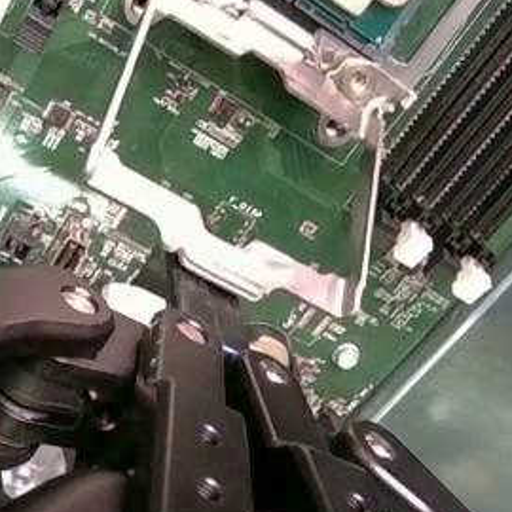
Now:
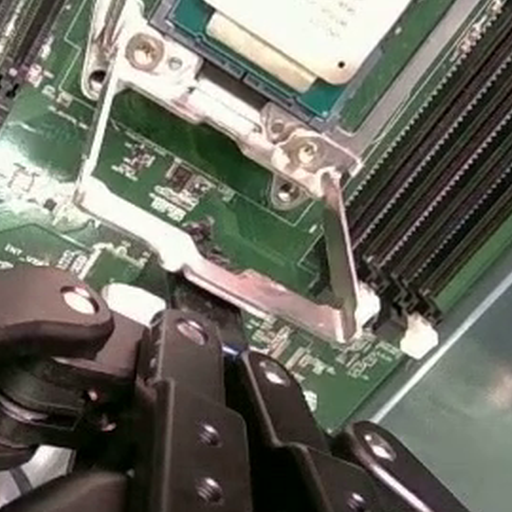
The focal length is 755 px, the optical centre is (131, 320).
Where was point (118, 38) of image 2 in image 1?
out of view
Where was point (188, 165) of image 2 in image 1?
[233, 98]
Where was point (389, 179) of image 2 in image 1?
[443, 112]
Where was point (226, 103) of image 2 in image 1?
[276, 28]
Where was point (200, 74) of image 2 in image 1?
out of view
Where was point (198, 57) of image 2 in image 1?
out of view
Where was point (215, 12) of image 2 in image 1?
out of view
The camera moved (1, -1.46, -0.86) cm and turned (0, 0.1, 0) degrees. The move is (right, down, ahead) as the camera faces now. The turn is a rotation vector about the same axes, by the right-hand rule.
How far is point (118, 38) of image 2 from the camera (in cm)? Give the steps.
Match in image 1: out of view, so can't triangulate
Depth by eye: about 16.9 cm
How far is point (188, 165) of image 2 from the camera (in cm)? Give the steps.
Match in image 1: (233, 98)
Lens distortion: small
Without the rotation = (233, 98) rotated by (0, -0.1, 0) degrees = (232, 98)
Disparity in y = 98 - 165 = -67 px
Pixels from centre = 98 - 320 = -222 px
Depth = (focal length * move down - pixels from centre * move ahead) / disparity = (755 * (-1.46) - (-222) * (-0.86)) / (-67) = (-1102.3 - 190.92) / (-67) = -1293.22 / (-67) = 19.3 cm
